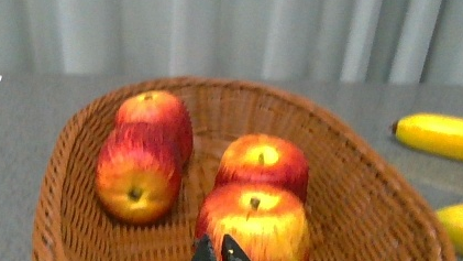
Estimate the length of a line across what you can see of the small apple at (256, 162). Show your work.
Actual size ~ 6.0 cm
Edges: (222, 156), (308, 172)
Apparent size = sqrt((308 - 222)**2 + (172 - 156)**2) = 87 px
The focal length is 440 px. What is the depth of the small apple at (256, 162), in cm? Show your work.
Distance = focal length * actual size / apparent size = 440 * 6.0 / 87 = 30.3 cm
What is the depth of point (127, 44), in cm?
68.8
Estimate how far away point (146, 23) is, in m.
0.66
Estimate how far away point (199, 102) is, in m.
0.45
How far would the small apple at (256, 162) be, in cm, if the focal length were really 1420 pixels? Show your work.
Distance = focal length * actual size / apparent size = 1420 * 6.0 / 87 = 97.9 cm
